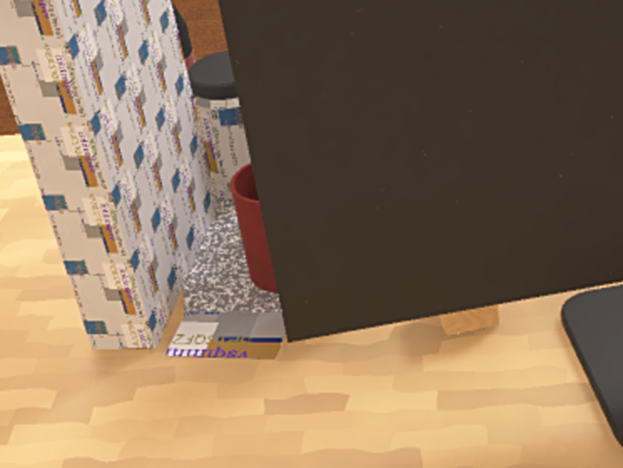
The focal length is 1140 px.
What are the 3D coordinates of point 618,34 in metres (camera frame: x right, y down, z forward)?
(0.169, -0.110, 0.624)

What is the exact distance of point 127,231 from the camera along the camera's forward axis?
2.667ft

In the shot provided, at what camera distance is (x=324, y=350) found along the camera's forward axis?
0.832 metres

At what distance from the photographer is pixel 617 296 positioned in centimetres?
81.8

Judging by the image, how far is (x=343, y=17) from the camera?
603 millimetres

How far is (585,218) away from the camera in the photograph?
688 millimetres

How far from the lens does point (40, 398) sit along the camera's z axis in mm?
835

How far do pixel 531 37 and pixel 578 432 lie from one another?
262 millimetres

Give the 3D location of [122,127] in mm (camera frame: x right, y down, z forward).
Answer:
(-133, -75, 809)

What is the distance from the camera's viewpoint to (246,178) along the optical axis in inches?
35.57

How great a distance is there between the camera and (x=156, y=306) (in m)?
0.863

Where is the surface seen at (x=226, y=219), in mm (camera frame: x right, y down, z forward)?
(-75, -12, 1001)

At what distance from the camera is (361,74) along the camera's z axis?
0.622 meters
